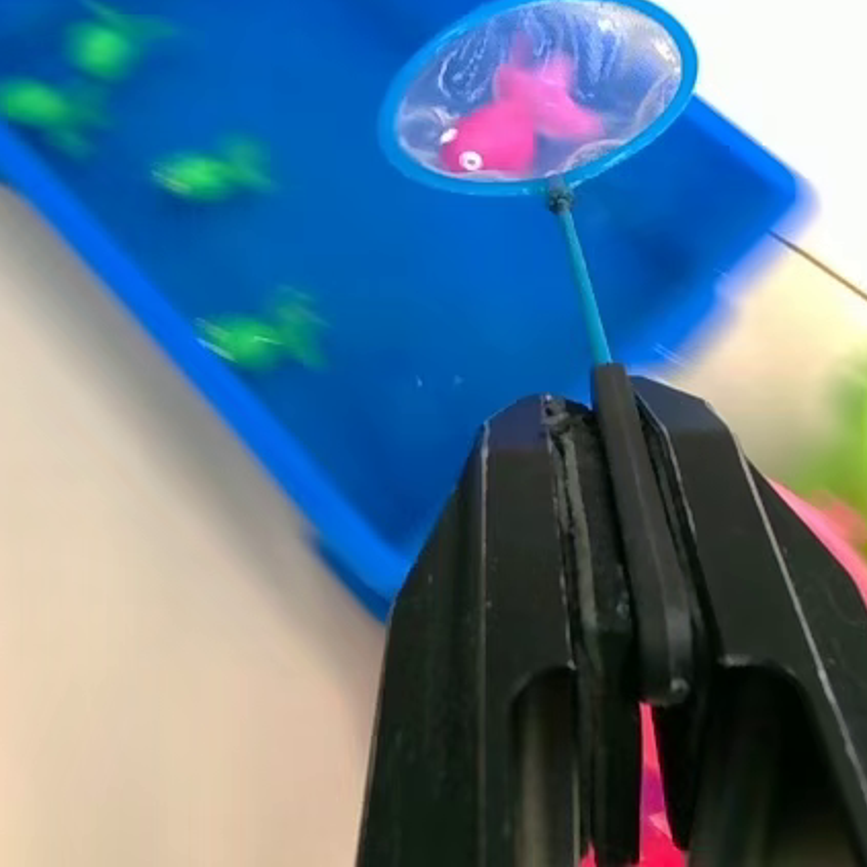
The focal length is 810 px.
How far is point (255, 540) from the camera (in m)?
0.258
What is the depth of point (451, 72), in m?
0.220
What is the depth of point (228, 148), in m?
0.310
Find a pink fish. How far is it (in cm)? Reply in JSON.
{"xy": [544, 83], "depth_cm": 20.7}
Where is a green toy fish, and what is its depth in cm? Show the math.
Position in the image: (62, 113)
Edge pixels: (8, 78), (91, 126)
Size in the image = sqrt((91 - 8)^2 + (126 - 78)^2) = 96 px
Real size ≈ 3.8 cm
Distance = focal length * real size / size in the image = 810 * 3.8 / 96 = 32.1 cm
